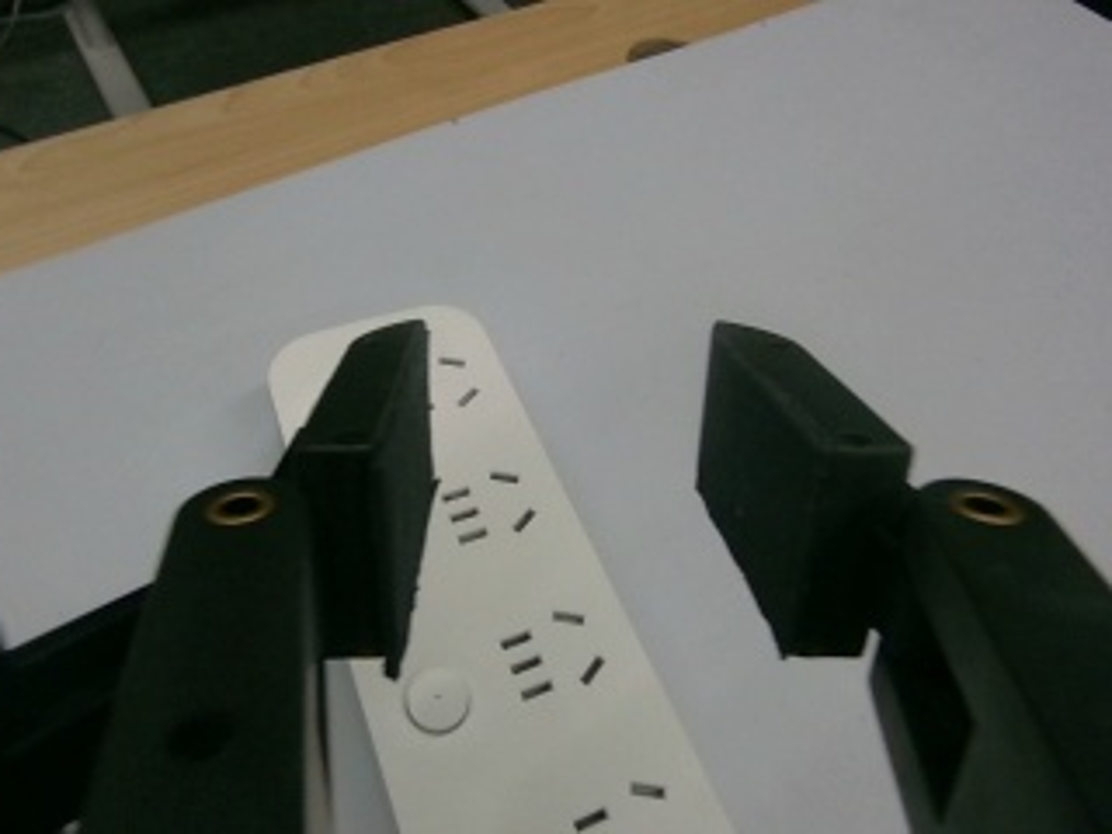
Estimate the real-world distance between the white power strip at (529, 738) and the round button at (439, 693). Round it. I'd say 2 centimeters.
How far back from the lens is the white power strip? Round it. 17 centimeters or so.
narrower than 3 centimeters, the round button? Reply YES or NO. YES
